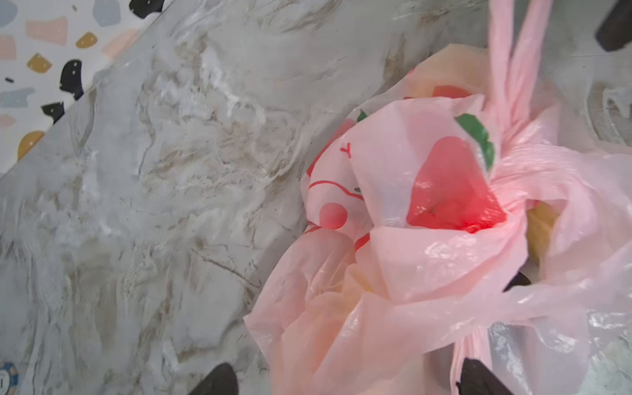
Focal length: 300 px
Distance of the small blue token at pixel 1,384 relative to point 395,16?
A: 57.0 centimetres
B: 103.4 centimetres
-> A
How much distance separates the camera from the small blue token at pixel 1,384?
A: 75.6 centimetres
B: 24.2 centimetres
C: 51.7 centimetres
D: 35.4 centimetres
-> D
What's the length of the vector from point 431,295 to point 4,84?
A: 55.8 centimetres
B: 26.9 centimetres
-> A
